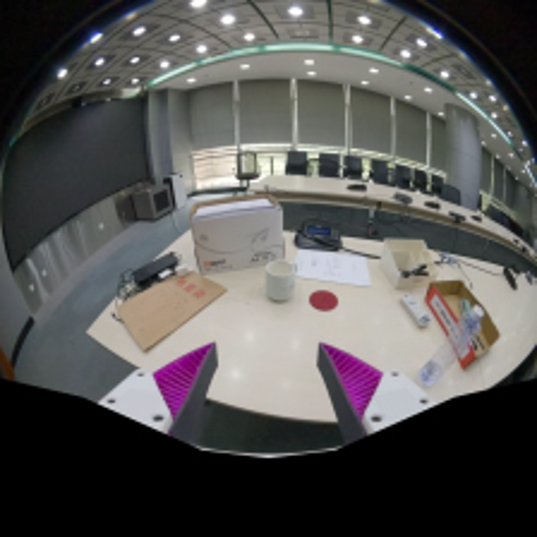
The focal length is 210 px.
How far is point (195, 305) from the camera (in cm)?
61.5
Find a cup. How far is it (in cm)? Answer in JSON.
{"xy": [281, 284], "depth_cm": 58.8}
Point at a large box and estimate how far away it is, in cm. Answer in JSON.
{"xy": [238, 233], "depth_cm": 69.5}
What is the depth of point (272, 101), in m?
3.932
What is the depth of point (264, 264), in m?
0.796
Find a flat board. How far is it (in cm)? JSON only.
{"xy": [169, 308], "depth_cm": 60.2}
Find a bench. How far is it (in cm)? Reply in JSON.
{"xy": [264, 336], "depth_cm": 52.5}
